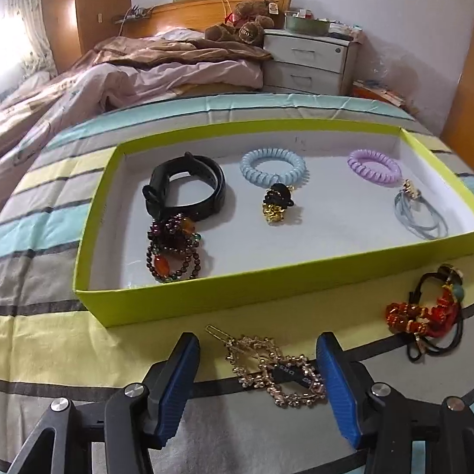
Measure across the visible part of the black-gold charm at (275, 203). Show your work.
Real size ≈ 2.5 cm
Edge pixels: (265, 217), (288, 187)
Size in pixels = √((288 − 265)² + (217 − 187)²) = 38 px
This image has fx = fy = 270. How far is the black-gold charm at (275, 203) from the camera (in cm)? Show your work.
Depth = focal length × real size ÷ size in pixels = 270 × 2.5 ÷ 38 = 17.8 cm
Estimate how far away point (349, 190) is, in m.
0.196
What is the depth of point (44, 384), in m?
0.098
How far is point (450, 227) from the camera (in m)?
0.181
